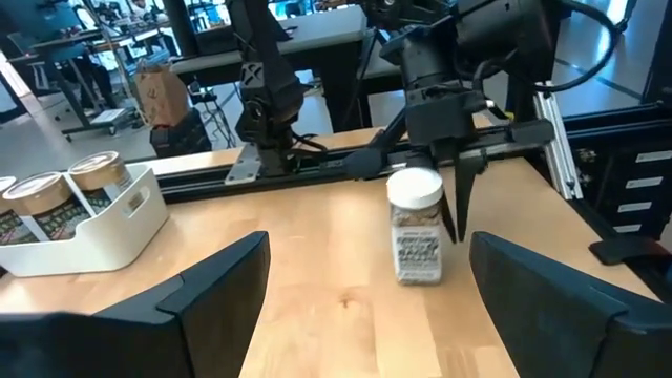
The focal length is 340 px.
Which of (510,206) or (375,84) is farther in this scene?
(375,84)

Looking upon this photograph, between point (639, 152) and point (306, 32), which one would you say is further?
point (306, 32)

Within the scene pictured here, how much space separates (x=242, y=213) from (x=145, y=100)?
2217mm

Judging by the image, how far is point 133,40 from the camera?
12.841ft

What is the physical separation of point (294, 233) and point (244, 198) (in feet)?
0.427

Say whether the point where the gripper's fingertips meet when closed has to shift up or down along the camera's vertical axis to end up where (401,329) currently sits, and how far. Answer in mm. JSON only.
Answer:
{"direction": "down", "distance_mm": 97}

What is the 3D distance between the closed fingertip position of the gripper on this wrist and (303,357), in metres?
0.214

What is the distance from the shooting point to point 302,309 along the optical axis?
1.065 ft

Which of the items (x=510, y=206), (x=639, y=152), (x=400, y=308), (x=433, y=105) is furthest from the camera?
(x=639, y=152)

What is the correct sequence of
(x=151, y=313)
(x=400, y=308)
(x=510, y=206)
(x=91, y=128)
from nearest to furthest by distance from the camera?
(x=151, y=313) → (x=400, y=308) → (x=510, y=206) → (x=91, y=128)

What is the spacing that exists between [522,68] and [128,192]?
517 millimetres

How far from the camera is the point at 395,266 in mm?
320

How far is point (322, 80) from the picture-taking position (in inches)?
30.58

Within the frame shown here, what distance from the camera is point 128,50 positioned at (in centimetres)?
387.9

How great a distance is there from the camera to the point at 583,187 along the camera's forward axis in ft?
1.631

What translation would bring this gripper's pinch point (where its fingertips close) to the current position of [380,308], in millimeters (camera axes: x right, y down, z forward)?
(28, 87, 201)

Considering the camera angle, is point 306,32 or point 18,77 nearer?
point 306,32

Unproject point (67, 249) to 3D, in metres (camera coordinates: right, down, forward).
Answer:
(-0.318, 0.067, 0.395)

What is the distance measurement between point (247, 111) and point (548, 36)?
351mm

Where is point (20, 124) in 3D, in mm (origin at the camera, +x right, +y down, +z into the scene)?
(-4275, -915, 4521)

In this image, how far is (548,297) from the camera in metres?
0.072

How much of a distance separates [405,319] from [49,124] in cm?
547.6

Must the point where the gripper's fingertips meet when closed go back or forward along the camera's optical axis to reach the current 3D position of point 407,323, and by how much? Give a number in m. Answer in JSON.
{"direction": "forward", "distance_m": 0.184}

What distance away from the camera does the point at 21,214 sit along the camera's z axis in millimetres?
386

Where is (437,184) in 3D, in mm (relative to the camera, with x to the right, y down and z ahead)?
(83, -7, 288)

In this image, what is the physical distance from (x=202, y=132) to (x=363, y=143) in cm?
234.0

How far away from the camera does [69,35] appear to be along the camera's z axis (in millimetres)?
3446
